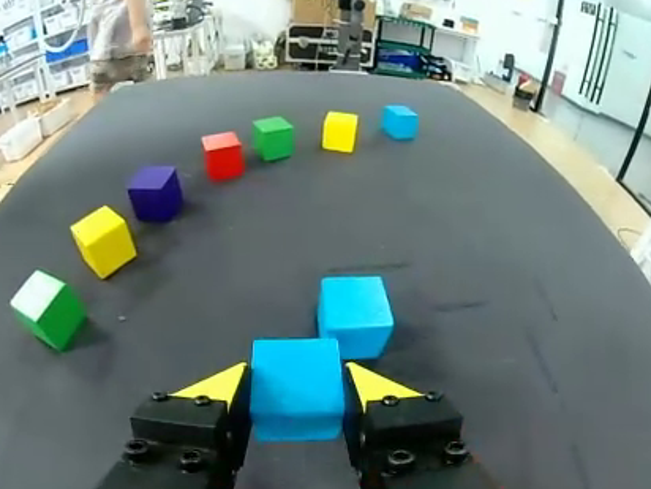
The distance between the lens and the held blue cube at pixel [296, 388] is 9.7 cm.
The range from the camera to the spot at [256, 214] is 24.0 cm.
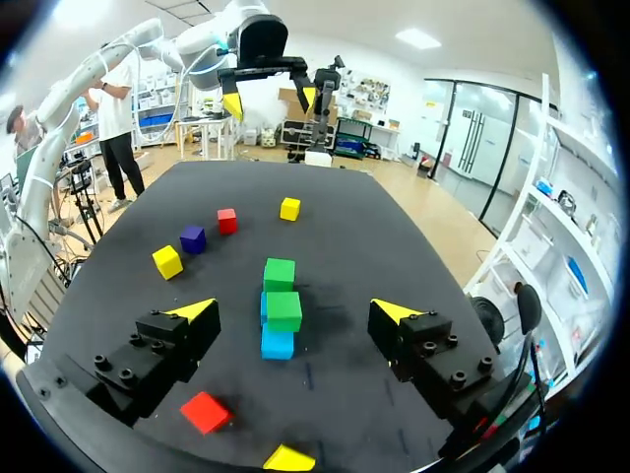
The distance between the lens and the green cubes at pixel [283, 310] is 17.1 cm.
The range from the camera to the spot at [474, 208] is 260.0 cm.
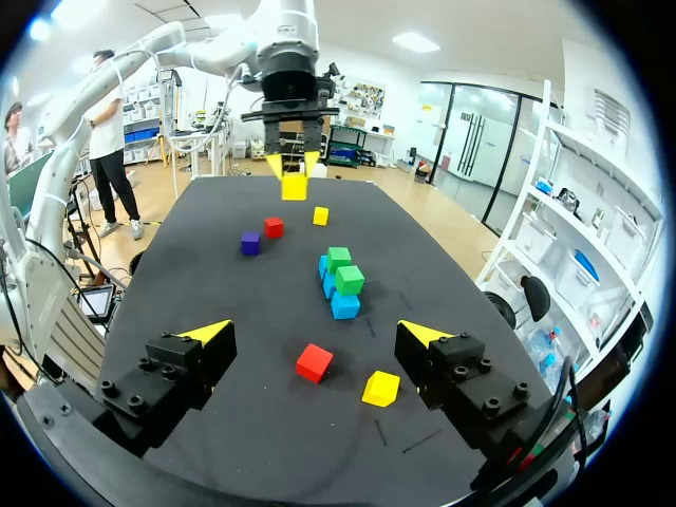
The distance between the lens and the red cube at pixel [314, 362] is 21.2 cm.
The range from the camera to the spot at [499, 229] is 269.0 cm.
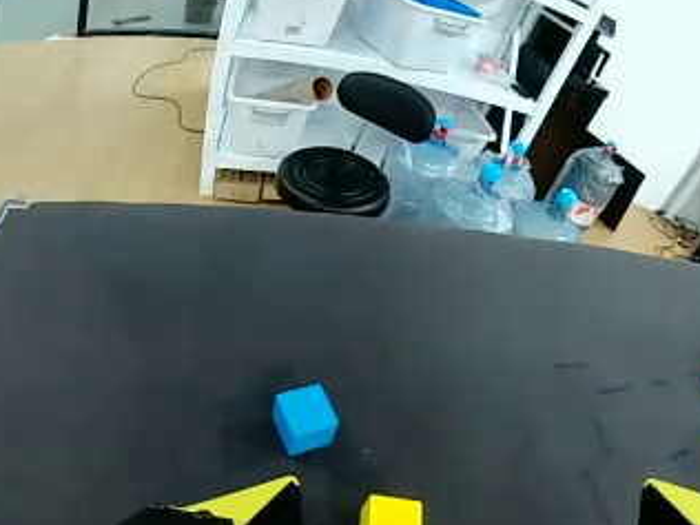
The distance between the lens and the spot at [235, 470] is 26.0 cm.
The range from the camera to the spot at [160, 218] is 40.5 cm.
